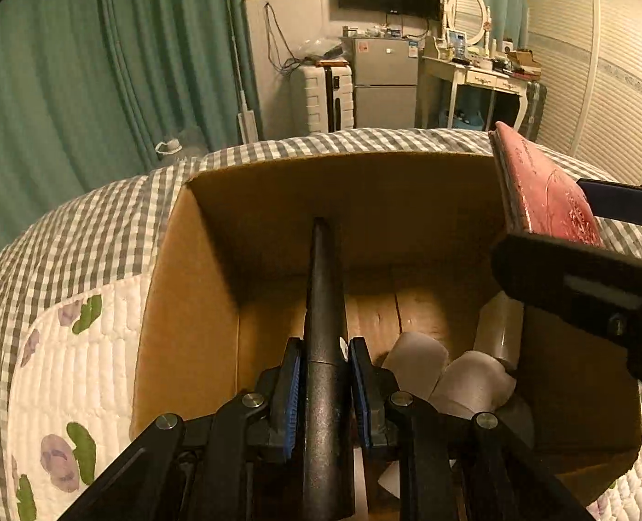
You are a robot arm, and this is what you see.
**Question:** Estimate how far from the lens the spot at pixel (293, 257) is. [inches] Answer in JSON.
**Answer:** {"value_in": 7.9}

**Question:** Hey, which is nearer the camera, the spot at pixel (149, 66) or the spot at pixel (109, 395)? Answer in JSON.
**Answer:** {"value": "spot at pixel (109, 395)"}

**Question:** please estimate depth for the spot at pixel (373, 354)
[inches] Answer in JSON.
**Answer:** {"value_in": 7.2}

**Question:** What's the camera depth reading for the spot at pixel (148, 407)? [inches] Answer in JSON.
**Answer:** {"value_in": 3.1}

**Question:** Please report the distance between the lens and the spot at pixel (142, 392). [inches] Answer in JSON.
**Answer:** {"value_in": 3.0}

